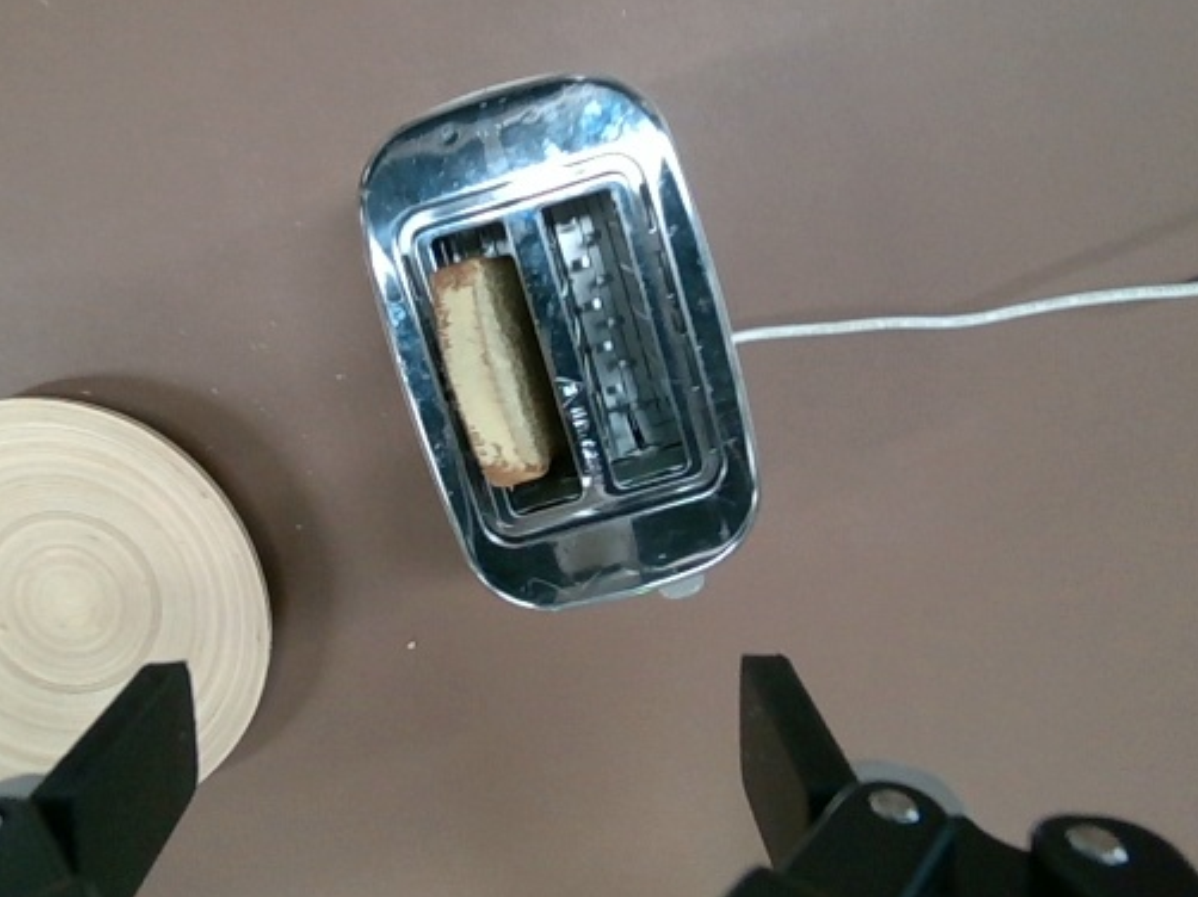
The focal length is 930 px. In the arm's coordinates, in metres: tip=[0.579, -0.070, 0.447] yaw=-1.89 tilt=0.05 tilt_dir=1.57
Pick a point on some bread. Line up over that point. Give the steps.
Bread: at (490, 370)
Going straight down, the gripper lands at: (528, 388)
Error right in the picture: about -0.015 m
Error up in the picture: about 0.016 m
Picture right, in the arm's axes = (cos(yaw), sin(yaw)) = (cos(-1.89), sin(-1.89)) = (-0.314, -0.949)
Picture up, in the arm's axes = (-sin(yaw), cos(yaw)) = (0.949, -0.314)
Move = error right * picture right + error up * picture up = -0.015 * (-0.314, -0.949) + 0.016 * (0.949, -0.314) = (0.020, 0.009) m
Goal = tip + move = (0.579, -0.070) + (0.020, 0.009) = (0.599, -0.061) m
Distance to move = sqrt(0.020^2 + 0.009^2) = 0.022 m
Already lined up (within 0.02 m)? 0.022 >= 0.02, so no
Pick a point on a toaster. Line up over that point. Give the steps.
Toaster: at (698, 394)
Going straight down, the gripper lands at: (528, 388)
Error right in the picture: about 0.080 m
Error up in the picture: about -0.004 m
Picture right, in the arm's axes = (cos(yaw), sin(yaw)) = (cos(-1.89), sin(-1.89)) = (-0.314, -0.949)
Picture up, in the arm's axes = (-sin(yaw), cos(yaw)) = (0.949, -0.314)
Move = error right * picture right + error up * picture up = 0.080 * (-0.314, -0.949) + (-0.004) * (0.949, -0.314) = (-0.029, -0.075) m
Goal = tip + move = (0.579, -0.070) + (-0.029, -0.075) = (0.550, -0.145) m
Distance to move = sqrt((-0.029)^2 + (-0.075)^2) = 0.080 m
Already lined up (within 0.02 m)? 0.080 >= 0.02, so no
